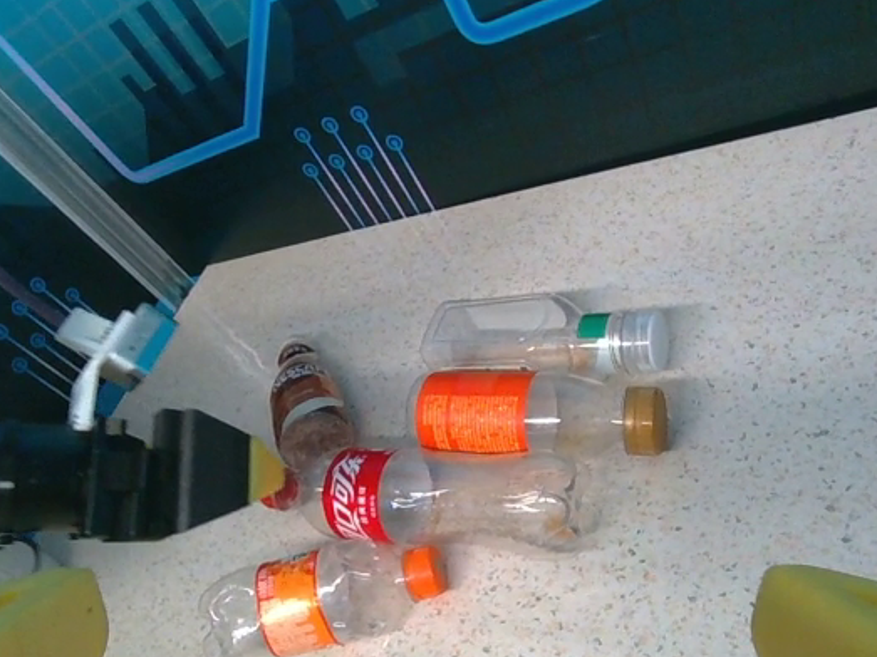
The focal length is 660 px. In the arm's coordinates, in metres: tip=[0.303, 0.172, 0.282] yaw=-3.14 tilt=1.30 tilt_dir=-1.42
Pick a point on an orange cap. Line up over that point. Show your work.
Orange cap: pixel (423, 563)
Where the gripper would land: below the image
Offset right in the image ≈ -0.126 m
Offset up in the image ≈ 0.151 m
Image right, in the arm's axes = (cos(yaw), sin(yaw)) = (cos(-3.14), sin(-3.14)) = (-1.000, -0.002)
Image up, in the arm's axes = (-sin(yaw), cos(yaw)) = (0.002, -1.000)
Move = offset right * image right + offset up * image up = -0.126 * (-1.000, -0.002) + 0.151 * (0.002, -1.000) = (0.126, -0.151) m
Target = tip + move = (0.303, 0.172) + (0.126, -0.151) = (0.429, 0.021) m
Distance to move = sqrt(0.126^2 + (-0.151)^2) = 0.197 m
Already lined up (within 0.02 m)? 0.197 >= 0.02, so no
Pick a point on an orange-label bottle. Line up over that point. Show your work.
Orange-label bottle: pixel (468, 409)
Where the gripper would land: below the image
Offset right in the image ≈ -0.077 m
Offset up in the image ≈ 0.229 m
Image right, in the arm's axes = (cos(yaw), sin(yaw)) = (cos(-3.14), sin(-3.14)) = (-1.000, -0.002)
Image up, in the arm's axes = (-sin(yaw), cos(yaw)) = (0.002, -1.000)
Move = offset right * image right + offset up * image up = -0.077 * (-1.000, -0.002) + 0.229 * (0.002, -1.000) = (0.077, -0.229) m
Target = tip + move = (0.303, 0.172) + (0.077, -0.229) = (0.380, -0.057) m
Distance to move = sqrt(0.077^2 + (-0.229)^2) = 0.242 m
Already lined up (within 0.02 m)? 0.242 >= 0.02, so no
